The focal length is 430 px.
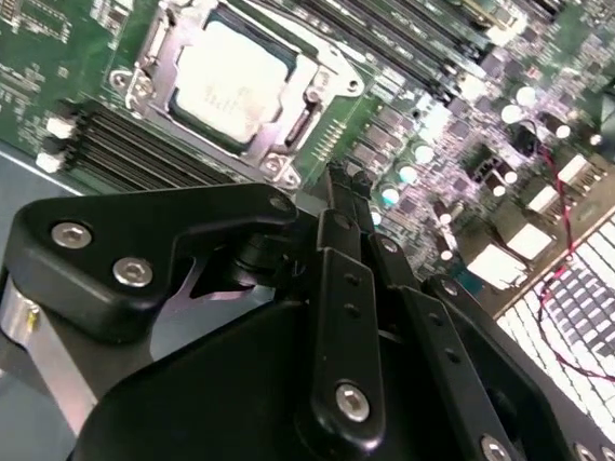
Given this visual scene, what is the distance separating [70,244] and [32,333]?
0.69 inches

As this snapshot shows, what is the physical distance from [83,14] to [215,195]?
0.145 metres

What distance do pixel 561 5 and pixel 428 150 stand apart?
0.246 feet

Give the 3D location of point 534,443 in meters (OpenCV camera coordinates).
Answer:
(0.044, 0.042, 0.084)

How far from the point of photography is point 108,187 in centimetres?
22.7

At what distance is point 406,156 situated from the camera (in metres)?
0.208

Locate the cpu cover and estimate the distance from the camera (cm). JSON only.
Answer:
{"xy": [201, 134], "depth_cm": 20.5}

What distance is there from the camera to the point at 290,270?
0.113 metres

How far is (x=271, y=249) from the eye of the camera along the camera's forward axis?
0.109 m

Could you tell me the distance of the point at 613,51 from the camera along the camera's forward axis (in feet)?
0.586

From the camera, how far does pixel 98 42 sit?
0.629 ft

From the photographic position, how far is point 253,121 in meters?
0.198

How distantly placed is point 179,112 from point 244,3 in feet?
0.187

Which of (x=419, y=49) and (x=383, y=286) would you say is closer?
(x=383, y=286)

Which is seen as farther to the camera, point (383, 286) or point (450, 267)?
point (450, 267)

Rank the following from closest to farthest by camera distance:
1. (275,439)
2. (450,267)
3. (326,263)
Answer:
(275,439)
(326,263)
(450,267)

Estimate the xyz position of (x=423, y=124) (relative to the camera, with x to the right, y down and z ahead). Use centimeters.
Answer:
(5.4, -5.0, 20.0)

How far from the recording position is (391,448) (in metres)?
0.067
